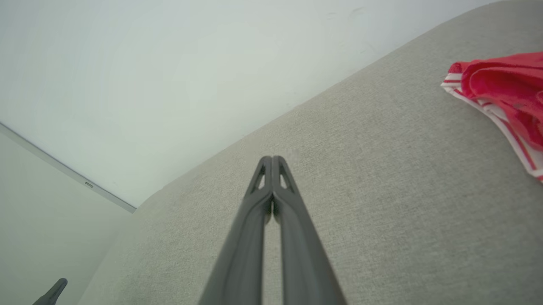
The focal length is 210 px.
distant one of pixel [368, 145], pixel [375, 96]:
pixel [375, 96]
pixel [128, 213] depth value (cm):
107.1
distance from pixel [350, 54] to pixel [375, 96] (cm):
30.0
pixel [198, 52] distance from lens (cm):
58.3
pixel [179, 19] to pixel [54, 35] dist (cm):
40.5
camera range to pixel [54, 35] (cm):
57.8
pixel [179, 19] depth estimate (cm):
53.9
